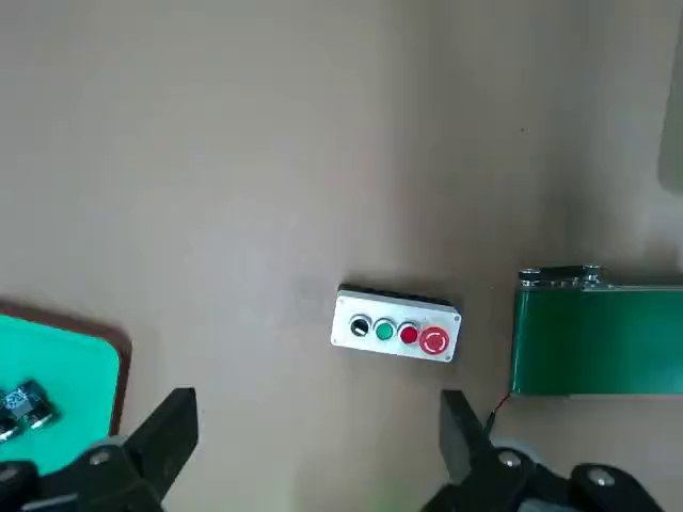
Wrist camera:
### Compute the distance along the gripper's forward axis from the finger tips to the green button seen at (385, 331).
38.8 cm.

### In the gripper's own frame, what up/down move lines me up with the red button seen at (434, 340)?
Down 10.1 cm.

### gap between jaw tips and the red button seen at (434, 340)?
41.0 cm.

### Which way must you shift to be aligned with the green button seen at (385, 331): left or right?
Right.

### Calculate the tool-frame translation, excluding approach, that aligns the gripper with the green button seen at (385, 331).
Right 5.8 cm, down 9.1 cm.

